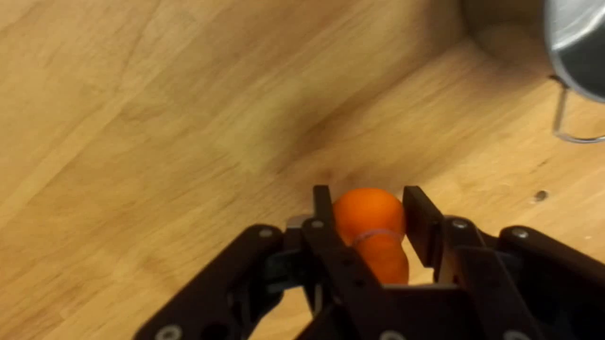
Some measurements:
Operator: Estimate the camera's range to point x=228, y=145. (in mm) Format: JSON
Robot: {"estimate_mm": 204}
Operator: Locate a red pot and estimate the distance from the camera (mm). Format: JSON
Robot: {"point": null, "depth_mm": null}
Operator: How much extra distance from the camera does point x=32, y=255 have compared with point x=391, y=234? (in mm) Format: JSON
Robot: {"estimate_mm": 85}
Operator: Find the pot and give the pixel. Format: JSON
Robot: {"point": [575, 36]}
